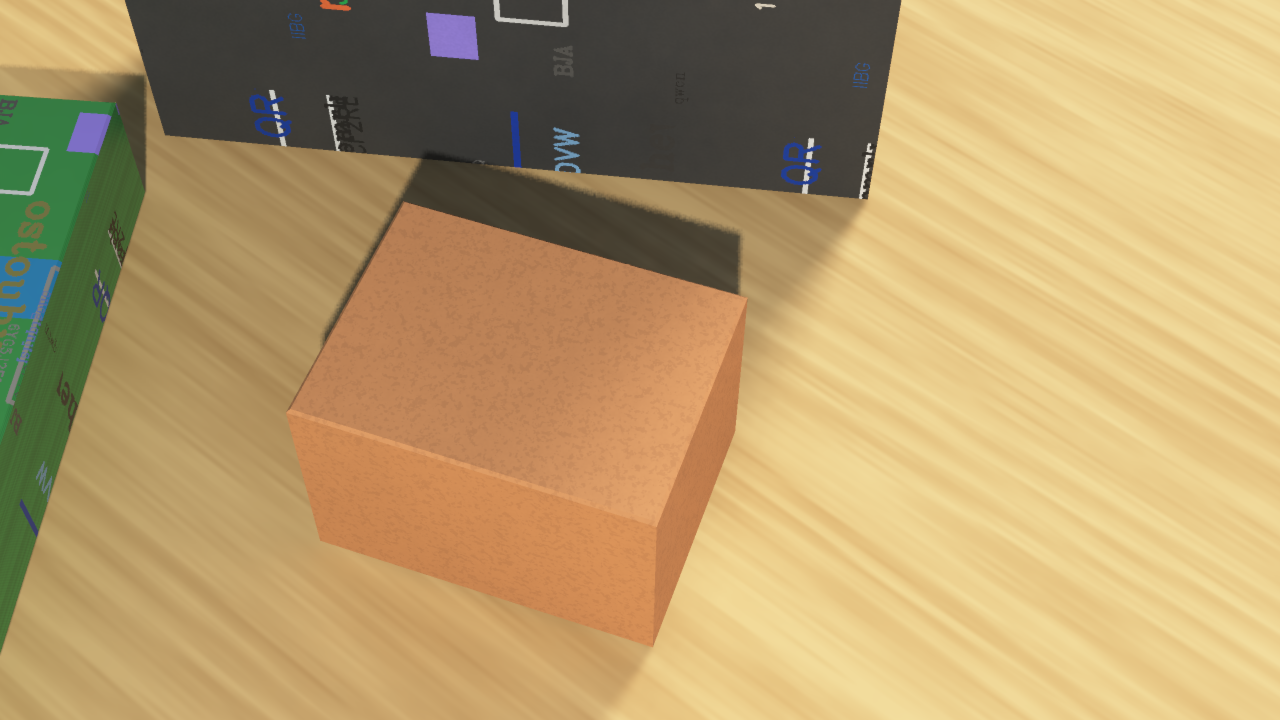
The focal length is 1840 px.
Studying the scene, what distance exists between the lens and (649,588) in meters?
0.415

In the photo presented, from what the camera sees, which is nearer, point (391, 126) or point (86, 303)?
point (86, 303)

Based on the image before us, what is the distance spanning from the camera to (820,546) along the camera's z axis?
1.493 feet

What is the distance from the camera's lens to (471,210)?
0.516 metres

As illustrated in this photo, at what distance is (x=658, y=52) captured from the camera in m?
0.481

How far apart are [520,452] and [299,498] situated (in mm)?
86

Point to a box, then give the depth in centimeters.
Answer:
[522,419], 40.6 centimeters

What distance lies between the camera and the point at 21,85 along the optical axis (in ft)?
1.779

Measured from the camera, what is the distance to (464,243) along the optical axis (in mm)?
434

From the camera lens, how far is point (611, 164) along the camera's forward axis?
20.43 inches

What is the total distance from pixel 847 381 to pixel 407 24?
0.149 metres

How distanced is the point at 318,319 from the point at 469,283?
0.081 meters

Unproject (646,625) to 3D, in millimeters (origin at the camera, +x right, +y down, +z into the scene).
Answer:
(2, 62, 430)

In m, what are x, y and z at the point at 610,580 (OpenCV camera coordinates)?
(-0.007, 0.050, 0.418)

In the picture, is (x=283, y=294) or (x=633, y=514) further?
(x=283, y=294)

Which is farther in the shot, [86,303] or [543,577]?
[86,303]

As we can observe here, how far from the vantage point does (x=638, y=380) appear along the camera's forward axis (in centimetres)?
41.2

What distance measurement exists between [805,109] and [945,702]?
0.162 m
